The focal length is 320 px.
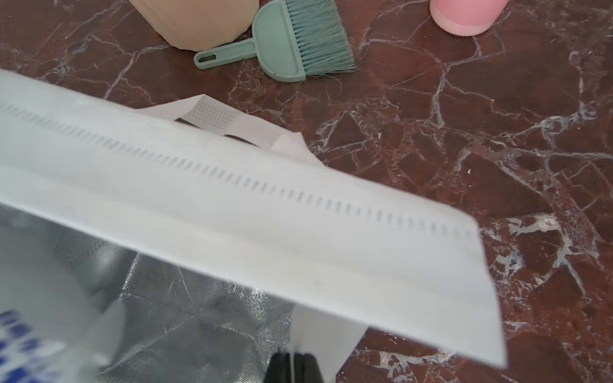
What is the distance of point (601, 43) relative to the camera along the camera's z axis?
0.406 meters

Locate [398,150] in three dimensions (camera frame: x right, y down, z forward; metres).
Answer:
(0.104, -0.043, 0.368)

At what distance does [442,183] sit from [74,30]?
0.516 m

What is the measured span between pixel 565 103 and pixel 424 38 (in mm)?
175

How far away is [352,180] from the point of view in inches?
3.89

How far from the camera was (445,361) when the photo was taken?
30.7cm

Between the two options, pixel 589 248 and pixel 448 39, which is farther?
pixel 448 39

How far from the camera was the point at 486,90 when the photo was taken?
38.9 centimetres

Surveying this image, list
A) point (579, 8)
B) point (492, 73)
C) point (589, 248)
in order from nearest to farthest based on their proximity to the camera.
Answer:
point (589, 248), point (492, 73), point (579, 8)

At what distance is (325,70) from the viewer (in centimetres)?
39.0

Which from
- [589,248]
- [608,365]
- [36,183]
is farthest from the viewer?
[589,248]

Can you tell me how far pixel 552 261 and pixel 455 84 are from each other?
0.674 feet

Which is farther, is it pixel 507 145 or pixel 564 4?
pixel 564 4

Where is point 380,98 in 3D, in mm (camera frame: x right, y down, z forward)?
(88, -105, 388)

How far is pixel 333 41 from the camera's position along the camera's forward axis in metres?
0.398

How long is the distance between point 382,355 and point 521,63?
0.358 meters

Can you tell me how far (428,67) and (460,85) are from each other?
43 mm

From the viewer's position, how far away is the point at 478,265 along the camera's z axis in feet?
0.282

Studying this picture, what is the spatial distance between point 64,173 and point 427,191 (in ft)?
1.097

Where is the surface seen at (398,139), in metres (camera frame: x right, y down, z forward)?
(0.105, -0.056, 0.372)

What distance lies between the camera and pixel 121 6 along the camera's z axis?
1.431 feet

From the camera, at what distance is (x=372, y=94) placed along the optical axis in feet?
1.277

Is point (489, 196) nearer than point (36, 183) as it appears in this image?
No
